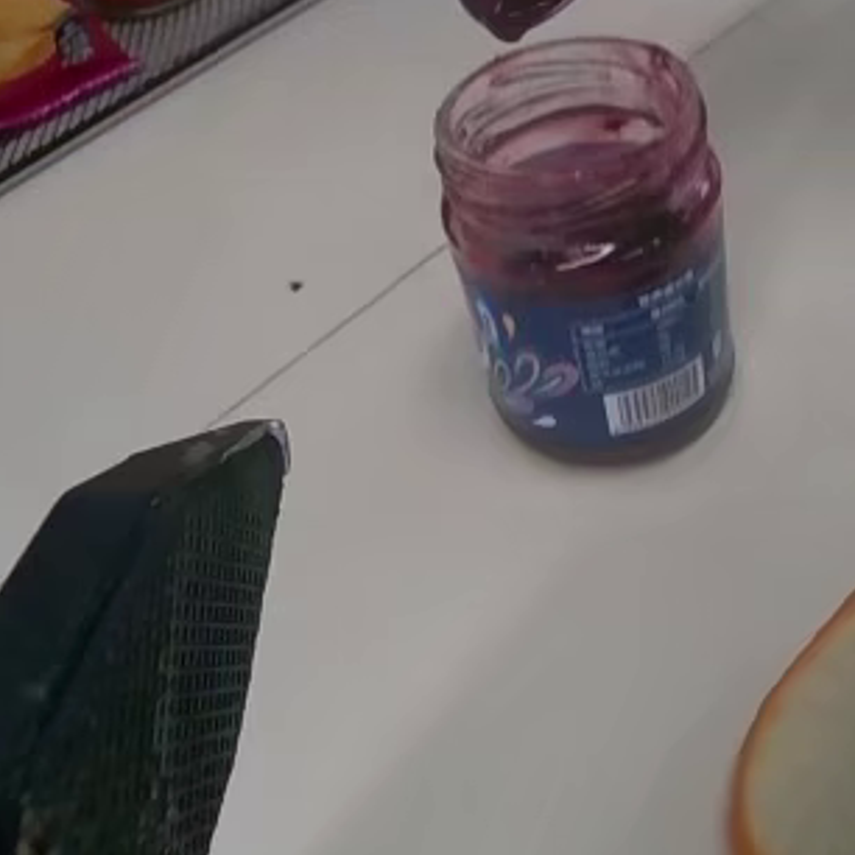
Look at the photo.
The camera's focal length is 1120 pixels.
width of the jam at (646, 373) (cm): 5.5
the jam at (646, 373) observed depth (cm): 23.4
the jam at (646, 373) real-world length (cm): 8.9
